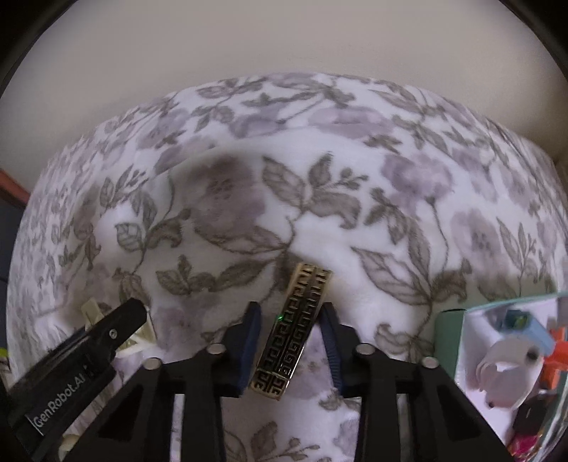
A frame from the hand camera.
breadth of the bar clip at 293,332 (cm) = 2.0
the green-edged box at 453,341 camera distance (cm) = 8.9
